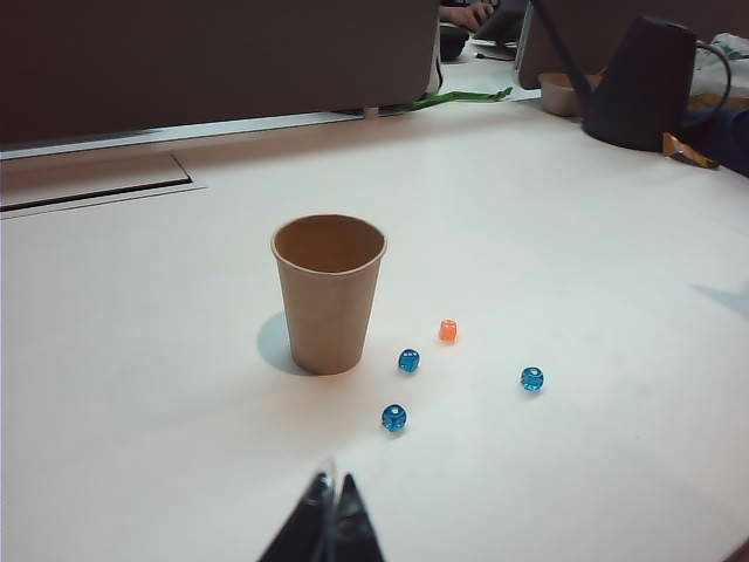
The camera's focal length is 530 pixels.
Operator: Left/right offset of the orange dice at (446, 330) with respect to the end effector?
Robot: right 0.054 meters
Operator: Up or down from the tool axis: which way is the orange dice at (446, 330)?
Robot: down
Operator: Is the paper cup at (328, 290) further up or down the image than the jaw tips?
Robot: up
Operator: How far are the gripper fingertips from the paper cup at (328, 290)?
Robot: roughly 0.225 meters
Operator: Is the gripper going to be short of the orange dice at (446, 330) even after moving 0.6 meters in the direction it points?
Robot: no
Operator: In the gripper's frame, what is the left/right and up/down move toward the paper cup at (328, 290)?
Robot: left 0.026 meters, down 0.078 meters
